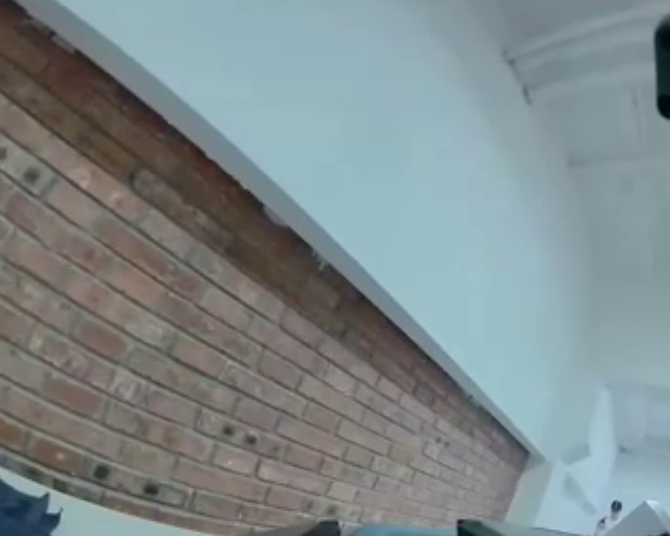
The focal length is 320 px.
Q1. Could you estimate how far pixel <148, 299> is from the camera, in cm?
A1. Approx. 58.6 centimeters.

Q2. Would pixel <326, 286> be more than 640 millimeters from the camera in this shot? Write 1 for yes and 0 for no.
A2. 1

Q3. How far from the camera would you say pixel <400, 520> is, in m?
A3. Approx. 0.856 meters.

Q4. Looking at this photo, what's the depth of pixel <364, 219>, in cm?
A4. Approx. 73.5 centimeters.

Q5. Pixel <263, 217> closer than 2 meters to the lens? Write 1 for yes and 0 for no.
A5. 1

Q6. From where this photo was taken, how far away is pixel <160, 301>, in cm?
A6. Approx. 59.8 centimeters.

